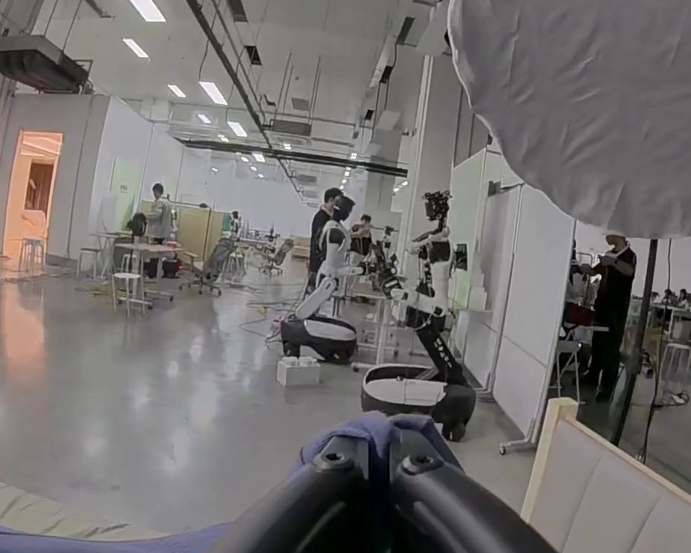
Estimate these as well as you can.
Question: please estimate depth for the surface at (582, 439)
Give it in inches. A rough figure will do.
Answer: 28 inches.

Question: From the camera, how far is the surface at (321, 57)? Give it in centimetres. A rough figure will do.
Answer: 676 centimetres.

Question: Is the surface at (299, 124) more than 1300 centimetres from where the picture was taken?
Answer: No.

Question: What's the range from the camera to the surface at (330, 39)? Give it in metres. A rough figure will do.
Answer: 6.35 metres.

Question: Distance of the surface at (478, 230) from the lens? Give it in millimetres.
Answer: 3599 millimetres.

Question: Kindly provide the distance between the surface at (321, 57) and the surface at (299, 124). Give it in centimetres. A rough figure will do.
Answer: 128 centimetres.

